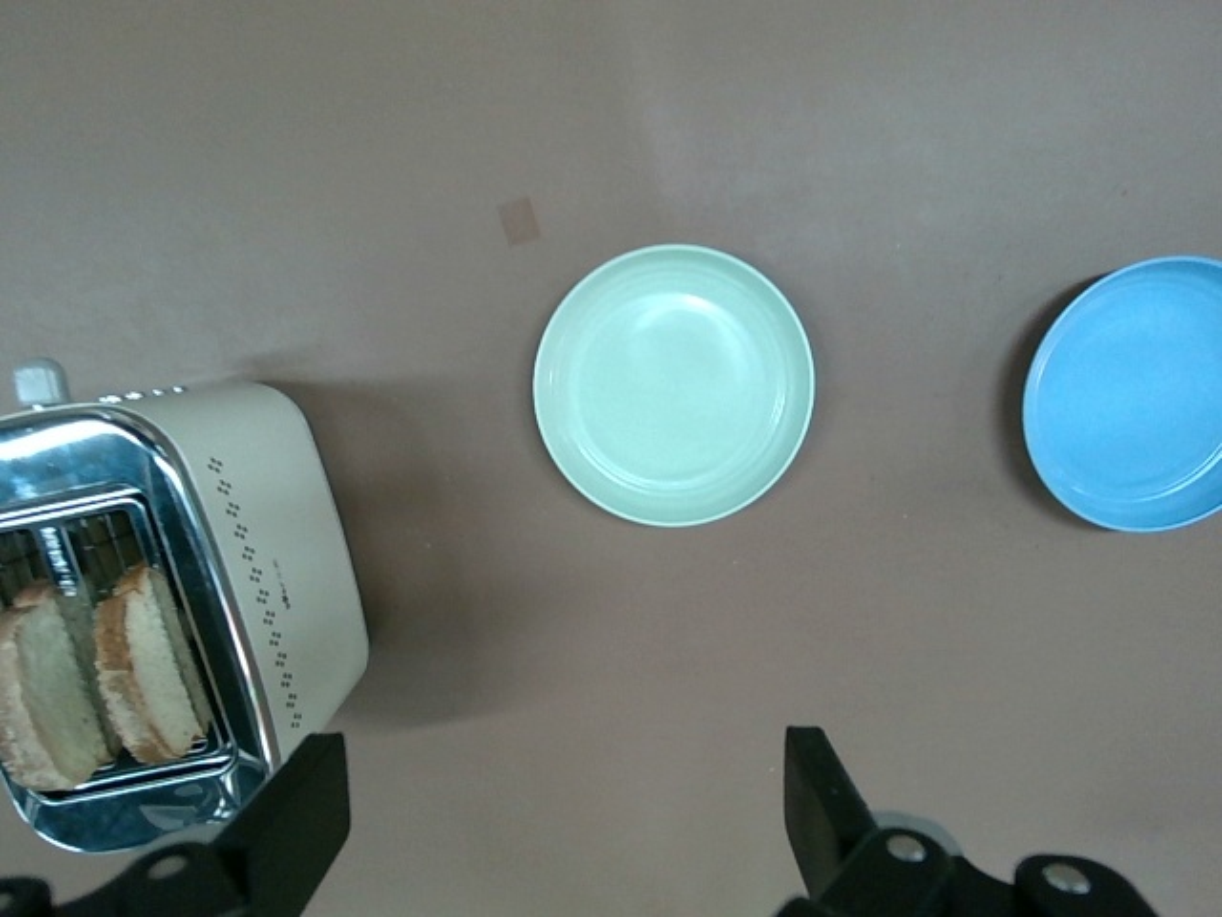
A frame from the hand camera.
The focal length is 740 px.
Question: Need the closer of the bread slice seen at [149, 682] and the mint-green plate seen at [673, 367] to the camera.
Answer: bread slice

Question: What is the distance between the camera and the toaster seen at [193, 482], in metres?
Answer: 0.389

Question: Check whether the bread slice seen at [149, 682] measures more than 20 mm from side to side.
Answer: Yes.

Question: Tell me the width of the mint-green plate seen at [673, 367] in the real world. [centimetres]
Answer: 20.1

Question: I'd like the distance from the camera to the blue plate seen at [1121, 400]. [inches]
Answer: 21.5

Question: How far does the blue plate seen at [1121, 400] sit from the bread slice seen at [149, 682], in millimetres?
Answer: 653

